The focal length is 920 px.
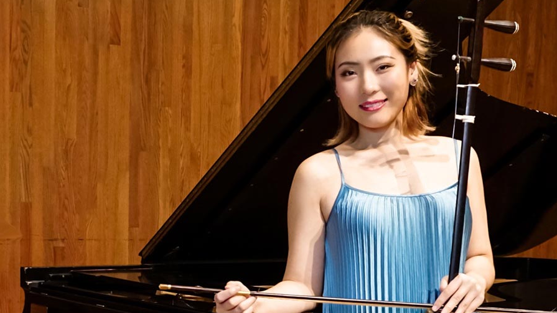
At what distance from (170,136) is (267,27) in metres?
0.84

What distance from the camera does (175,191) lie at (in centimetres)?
499

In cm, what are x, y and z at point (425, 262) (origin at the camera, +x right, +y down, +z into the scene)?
(31, 22, 195)

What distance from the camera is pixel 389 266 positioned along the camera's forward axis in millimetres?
1924

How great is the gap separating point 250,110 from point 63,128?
3.48 feet

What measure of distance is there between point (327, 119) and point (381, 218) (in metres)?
0.82

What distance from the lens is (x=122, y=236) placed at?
4857 millimetres

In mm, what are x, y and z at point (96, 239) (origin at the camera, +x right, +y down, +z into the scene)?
(-949, 432, 4800)

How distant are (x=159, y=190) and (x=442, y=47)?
256 cm

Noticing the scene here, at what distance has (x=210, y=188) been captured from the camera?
110 inches

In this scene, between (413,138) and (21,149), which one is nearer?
(413,138)

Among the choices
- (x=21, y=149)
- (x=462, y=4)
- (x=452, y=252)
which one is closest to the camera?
(x=452, y=252)

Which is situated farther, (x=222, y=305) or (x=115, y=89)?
(x=115, y=89)

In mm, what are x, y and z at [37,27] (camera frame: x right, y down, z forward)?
(-1214, -649, 4676)

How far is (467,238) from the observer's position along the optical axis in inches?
79.4

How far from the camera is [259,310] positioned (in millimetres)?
1918

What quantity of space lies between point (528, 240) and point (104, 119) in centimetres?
224

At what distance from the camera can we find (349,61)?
1965 millimetres

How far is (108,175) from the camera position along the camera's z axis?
4.83 metres

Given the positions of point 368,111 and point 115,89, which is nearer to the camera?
point 368,111

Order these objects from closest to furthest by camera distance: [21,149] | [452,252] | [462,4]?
[452,252], [462,4], [21,149]

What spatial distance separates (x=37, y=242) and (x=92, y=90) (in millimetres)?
829

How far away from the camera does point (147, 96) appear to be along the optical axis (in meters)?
4.93
